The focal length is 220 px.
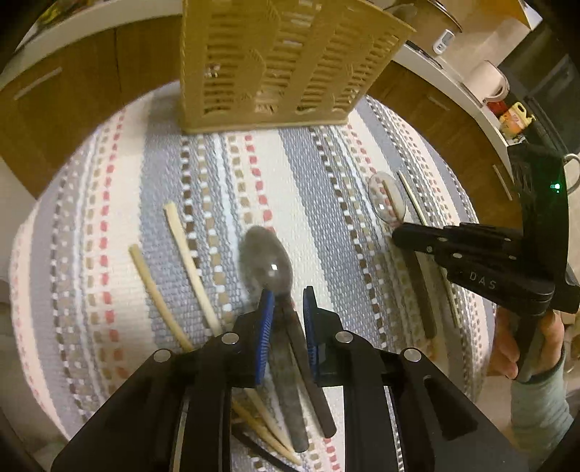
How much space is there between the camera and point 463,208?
247mm

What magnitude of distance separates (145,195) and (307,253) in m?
0.115

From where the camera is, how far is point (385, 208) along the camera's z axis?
183 millimetres

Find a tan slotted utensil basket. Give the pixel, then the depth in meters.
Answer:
(283, 65), 0.115 meters

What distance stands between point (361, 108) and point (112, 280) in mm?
300

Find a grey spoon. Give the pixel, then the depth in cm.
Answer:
(264, 265), 12.4 cm

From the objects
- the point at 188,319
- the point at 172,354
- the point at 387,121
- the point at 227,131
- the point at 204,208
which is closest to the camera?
the point at 172,354

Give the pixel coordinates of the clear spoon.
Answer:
(385, 200)

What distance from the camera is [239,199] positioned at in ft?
0.466

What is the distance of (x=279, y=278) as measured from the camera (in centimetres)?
12.4

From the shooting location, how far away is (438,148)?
0.702 m

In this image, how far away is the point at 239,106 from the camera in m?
0.138

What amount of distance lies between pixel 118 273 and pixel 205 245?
0.059 meters

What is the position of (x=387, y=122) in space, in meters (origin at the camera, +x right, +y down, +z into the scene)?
(0.127, -0.154, 0.242)

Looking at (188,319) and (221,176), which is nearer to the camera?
(188,319)

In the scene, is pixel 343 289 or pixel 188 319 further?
pixel 343 289

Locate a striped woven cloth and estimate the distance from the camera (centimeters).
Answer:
(326, 189), 16.8 centimeters

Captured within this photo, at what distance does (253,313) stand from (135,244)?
3.24 inches

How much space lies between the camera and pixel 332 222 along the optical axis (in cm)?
16.0

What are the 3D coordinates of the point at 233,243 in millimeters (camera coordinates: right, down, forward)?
(-34, 1, 132)

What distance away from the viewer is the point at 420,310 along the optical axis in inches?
6.41
